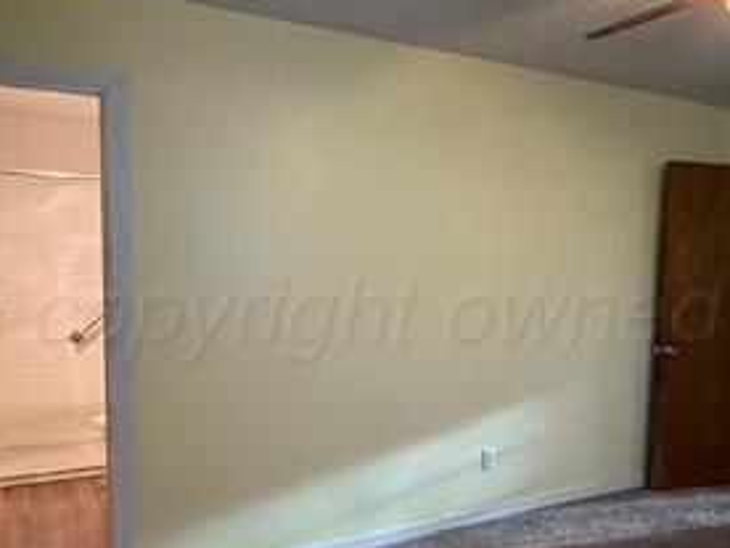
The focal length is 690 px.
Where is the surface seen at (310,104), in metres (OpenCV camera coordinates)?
(-0.23, -0.72, 3.07)

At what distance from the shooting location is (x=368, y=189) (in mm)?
3221

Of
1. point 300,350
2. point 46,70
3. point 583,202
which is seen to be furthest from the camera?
point 583,202

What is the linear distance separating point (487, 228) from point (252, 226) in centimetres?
125

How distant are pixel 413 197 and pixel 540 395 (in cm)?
137

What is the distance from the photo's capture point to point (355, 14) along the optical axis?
114 inches

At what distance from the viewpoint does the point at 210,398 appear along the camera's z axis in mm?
2910

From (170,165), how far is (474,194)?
1501 millimetres

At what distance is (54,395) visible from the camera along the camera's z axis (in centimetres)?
453

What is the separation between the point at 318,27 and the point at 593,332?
2.26m

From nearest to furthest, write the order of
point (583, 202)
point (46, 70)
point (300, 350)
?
point (46, 70) → point (300, 350) → point (583, 202)

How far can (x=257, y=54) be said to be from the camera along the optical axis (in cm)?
295

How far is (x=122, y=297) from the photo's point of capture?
2.72 m

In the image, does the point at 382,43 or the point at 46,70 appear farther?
the point at 382,43

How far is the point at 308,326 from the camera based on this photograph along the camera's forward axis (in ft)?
10.2

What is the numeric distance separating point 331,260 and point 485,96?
118 centimetres

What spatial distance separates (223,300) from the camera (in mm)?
2917

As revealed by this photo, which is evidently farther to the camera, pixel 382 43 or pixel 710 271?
pixel 710 271

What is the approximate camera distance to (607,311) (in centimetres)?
401

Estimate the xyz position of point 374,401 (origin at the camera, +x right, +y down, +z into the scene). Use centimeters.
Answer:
(5, 62, 330)

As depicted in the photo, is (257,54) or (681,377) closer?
(257,54)

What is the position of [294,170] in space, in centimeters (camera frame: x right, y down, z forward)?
(-29, -44, 304)

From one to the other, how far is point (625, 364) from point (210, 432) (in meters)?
2.53
